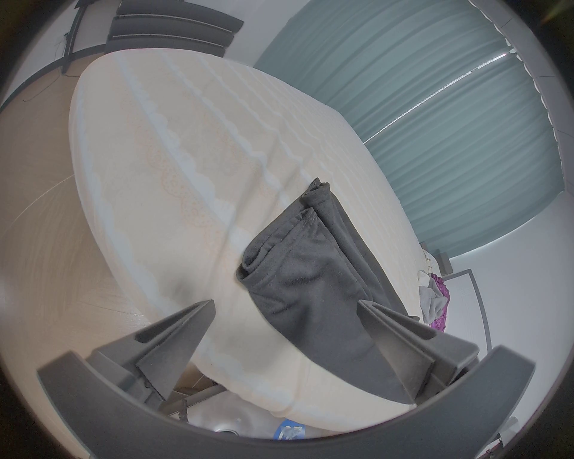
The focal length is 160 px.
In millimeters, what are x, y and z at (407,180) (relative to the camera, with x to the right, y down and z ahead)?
(1216, -495, 1273)

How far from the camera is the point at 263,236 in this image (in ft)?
0.43

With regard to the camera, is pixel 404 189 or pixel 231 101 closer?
pixel 231 101

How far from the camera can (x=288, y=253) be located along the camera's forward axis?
0.455 ft

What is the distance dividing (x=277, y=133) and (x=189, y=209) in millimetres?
199

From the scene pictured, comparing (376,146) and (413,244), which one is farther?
(376,146)

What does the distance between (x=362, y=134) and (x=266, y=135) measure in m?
1.58

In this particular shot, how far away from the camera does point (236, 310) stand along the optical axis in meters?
0.10

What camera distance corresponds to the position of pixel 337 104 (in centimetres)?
126.2

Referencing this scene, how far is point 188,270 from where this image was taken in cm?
8.7

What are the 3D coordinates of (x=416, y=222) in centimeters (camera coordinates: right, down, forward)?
(144.9, -8.2, 141.5)

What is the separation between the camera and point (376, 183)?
613 millimetres

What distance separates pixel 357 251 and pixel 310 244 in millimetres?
91

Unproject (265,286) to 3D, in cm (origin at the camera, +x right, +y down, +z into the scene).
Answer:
(-1.6, 4.2, 11.3)

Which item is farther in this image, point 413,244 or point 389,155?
point 389,155

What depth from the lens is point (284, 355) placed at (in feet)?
0.33

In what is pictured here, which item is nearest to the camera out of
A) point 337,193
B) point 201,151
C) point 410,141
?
point 201,151

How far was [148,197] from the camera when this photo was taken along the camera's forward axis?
0.08 m

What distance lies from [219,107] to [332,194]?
0.20 metres

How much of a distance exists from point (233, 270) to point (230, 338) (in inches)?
1.87

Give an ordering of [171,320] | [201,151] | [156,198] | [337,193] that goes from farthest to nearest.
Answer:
[337,193]
[201,151]
[156,198]
[171,320]

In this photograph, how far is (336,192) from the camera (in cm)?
27.6

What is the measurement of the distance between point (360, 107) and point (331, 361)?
72.03 inches
